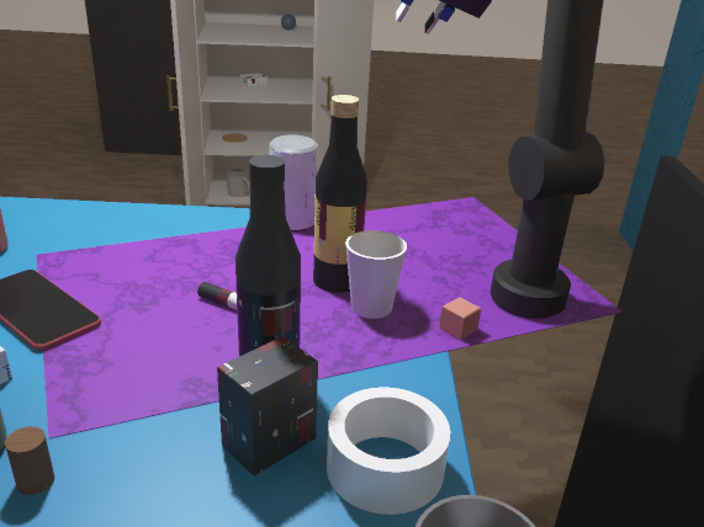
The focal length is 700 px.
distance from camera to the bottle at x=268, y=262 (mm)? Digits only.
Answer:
620
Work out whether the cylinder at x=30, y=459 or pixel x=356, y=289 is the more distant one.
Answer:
pixel x=356, y=289
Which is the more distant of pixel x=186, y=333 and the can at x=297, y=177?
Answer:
can at x=297, y=177
